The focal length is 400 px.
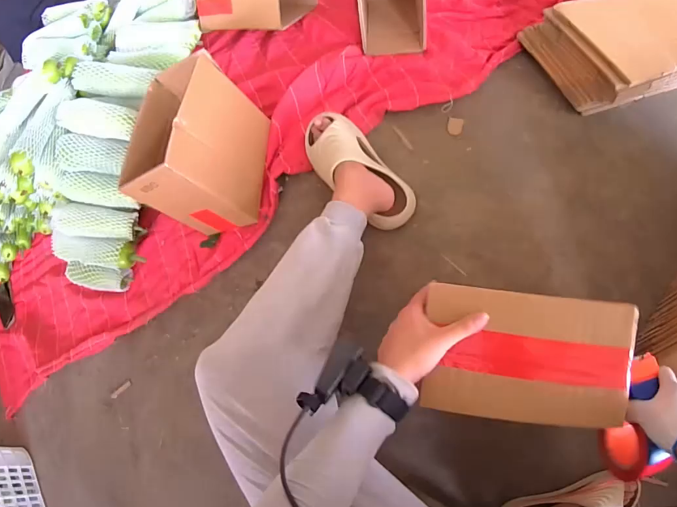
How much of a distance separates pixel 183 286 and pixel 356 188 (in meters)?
0.41

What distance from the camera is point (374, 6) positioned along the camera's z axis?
93.9 cm

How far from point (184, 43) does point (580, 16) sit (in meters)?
0.95

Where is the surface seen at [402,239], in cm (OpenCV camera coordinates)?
(12.0, -2.6, 74.8)

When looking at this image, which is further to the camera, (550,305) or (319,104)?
(319,104)

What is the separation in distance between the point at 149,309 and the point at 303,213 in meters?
0.39

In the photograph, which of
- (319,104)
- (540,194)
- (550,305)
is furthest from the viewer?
(319,104)

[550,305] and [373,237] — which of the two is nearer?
[550,305]

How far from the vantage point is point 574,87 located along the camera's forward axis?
2.286 feet

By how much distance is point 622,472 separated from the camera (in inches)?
14.48

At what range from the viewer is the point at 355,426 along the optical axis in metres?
0.36

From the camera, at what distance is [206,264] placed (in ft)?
2.58

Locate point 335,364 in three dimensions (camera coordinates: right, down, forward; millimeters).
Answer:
(-5, 110, 392)

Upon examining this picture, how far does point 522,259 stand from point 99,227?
85.9 centimetres

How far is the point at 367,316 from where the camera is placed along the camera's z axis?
69.3cm

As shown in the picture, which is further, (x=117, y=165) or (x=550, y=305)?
(x=117, y=165)

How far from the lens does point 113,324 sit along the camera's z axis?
783 mm

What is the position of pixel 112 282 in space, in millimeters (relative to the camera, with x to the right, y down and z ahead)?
(-502, 68, 782)

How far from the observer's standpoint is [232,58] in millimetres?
993

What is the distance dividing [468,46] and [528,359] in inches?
30.54

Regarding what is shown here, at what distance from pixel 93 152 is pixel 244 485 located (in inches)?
27.17

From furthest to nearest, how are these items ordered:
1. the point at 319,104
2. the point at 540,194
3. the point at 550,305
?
the point at 319,104 → the point at 540,194 → the point at 550,305

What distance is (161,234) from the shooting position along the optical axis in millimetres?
846
